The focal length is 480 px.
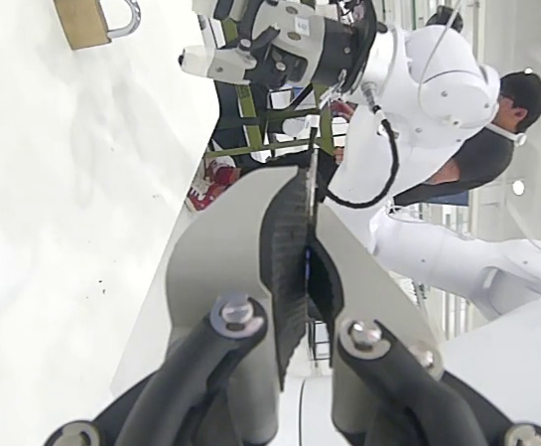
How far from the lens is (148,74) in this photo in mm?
555

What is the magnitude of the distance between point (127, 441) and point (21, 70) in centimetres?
33.1

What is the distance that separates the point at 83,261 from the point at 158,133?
22.4 cm

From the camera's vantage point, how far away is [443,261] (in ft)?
2.205

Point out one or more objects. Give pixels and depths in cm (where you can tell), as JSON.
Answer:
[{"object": "key", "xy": [314, 168]}, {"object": "padlock", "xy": [84, 20], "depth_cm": 38.6}]

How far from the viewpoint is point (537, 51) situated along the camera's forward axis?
463.4 centimetres

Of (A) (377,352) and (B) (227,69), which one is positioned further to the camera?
(B) (227,69)

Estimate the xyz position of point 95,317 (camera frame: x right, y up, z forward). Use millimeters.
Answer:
(-140, -75, 394)

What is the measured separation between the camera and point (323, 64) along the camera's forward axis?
0.389m

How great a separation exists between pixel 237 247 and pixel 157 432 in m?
0.041

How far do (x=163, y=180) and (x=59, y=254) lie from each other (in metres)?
0.226

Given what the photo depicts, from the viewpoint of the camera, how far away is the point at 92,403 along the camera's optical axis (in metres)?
0.375

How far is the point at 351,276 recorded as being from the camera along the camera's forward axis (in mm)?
103

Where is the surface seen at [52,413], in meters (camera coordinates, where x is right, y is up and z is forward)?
(-0.144, -0.126, 0.325)

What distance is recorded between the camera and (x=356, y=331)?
87 mm

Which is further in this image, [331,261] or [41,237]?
[41,237]

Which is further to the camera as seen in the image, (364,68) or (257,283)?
(364,68)

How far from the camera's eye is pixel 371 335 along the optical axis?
8.5 cm
